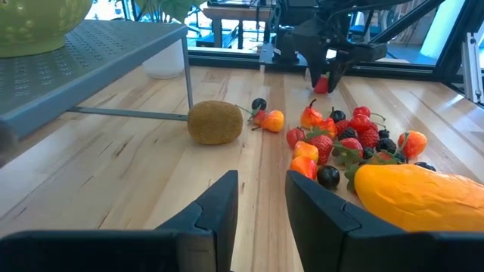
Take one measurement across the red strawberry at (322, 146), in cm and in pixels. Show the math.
True size ≈ 3.0 cm
Opposite edges: (318, 136), (328, 159)
Size in the image = √((328 - 318)² + (159 - 136)²) = 25 px
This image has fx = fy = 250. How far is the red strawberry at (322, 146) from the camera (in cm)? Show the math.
Depth = focal length × true size / size in the image = 250 × 3.0 / 25 = 30.0 cm
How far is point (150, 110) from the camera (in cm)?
40.2
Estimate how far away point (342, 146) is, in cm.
28.7
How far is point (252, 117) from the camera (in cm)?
37.6
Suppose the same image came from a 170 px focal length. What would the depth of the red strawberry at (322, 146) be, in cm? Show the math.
Depth = focal length × true size / size in the image = 170 × 3.0 / 25 = 20.4 cm
